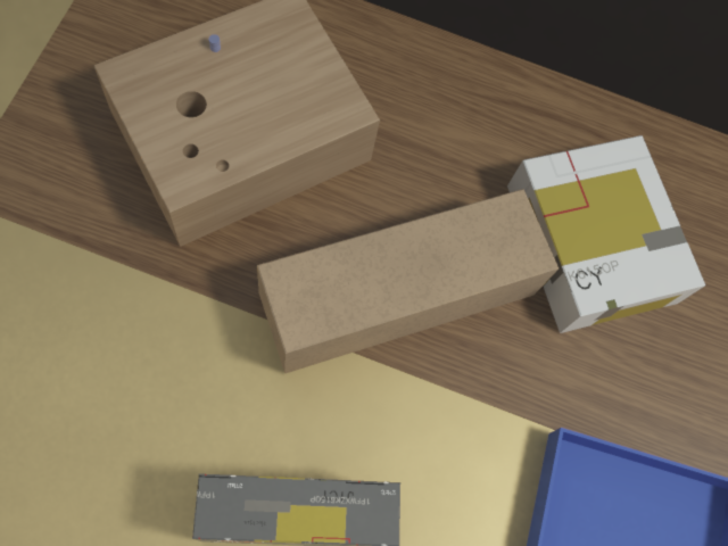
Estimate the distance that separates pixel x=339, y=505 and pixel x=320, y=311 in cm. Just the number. 11.2
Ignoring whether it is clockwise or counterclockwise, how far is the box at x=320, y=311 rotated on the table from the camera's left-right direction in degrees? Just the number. 19
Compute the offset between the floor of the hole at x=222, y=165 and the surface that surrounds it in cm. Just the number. 0.6
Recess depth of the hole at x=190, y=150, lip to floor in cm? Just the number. 1.7
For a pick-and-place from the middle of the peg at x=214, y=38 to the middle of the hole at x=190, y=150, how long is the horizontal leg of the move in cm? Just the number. 7.7
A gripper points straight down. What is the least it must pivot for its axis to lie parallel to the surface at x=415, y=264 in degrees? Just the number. 90
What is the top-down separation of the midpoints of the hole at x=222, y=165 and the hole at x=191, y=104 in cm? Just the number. 4.8
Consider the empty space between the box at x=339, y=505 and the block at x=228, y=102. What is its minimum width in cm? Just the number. 15.7
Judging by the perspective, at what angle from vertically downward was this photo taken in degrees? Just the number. 20
